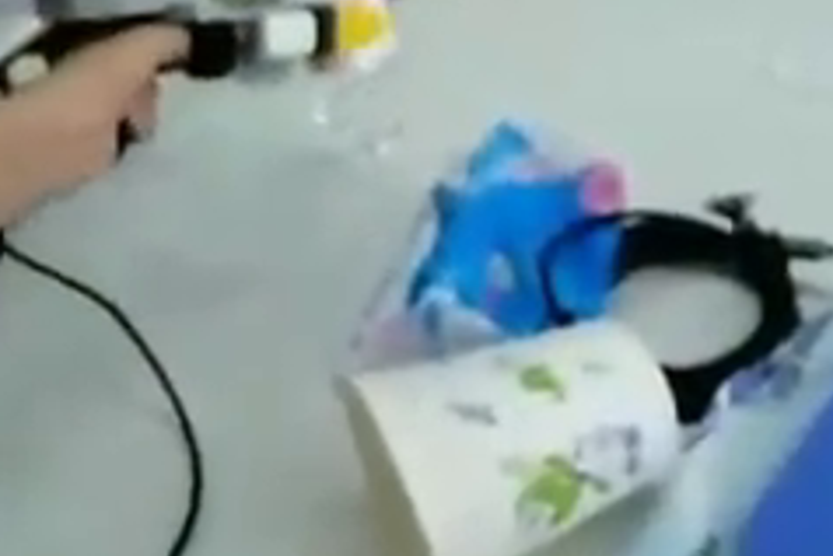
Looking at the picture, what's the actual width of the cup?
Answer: approx. 2.2 inches
